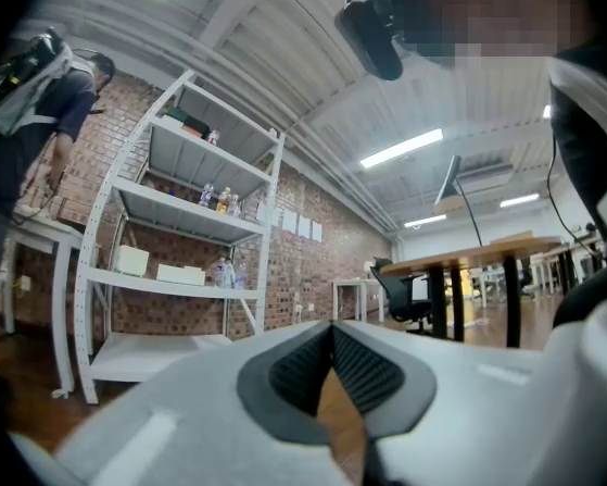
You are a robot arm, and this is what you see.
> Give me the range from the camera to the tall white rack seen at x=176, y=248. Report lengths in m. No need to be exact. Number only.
1.13
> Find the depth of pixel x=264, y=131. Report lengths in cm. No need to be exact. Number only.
115
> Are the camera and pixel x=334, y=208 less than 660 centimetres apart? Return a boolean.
True
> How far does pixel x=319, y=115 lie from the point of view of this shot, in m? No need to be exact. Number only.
1.67
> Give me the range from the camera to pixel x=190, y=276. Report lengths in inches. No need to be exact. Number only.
31
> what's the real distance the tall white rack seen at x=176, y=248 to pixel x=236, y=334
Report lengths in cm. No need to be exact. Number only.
88
